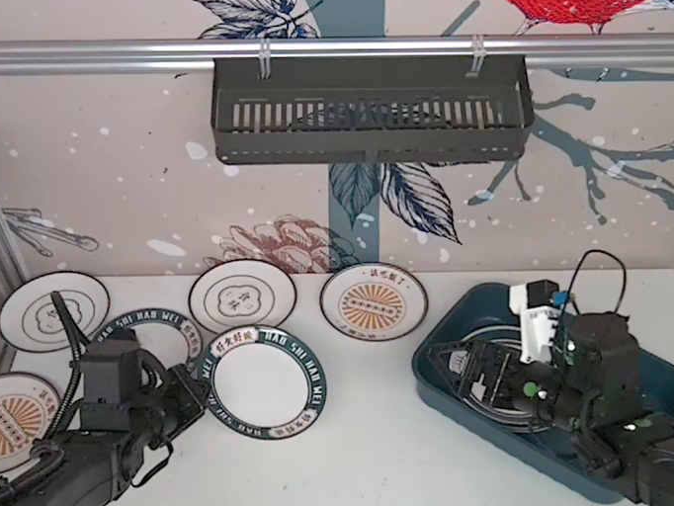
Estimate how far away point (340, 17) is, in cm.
94.0
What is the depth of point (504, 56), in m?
0.92
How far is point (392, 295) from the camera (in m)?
1.20
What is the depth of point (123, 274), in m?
1.26
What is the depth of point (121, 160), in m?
1.08
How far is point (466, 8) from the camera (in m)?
0.94
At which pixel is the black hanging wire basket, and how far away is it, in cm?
(263, 111), 95.3 cm
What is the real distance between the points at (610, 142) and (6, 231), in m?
0.97
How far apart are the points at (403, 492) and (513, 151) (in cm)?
47.0
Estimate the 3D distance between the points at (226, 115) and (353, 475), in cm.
51.4
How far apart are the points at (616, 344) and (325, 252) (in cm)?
65.5
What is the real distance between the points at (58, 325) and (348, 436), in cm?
51.5
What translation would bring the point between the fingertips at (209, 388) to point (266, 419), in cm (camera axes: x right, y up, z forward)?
7.5, -4.2, 1.2
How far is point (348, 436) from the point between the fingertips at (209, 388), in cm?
21.3
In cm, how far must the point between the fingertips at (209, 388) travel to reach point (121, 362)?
22.3
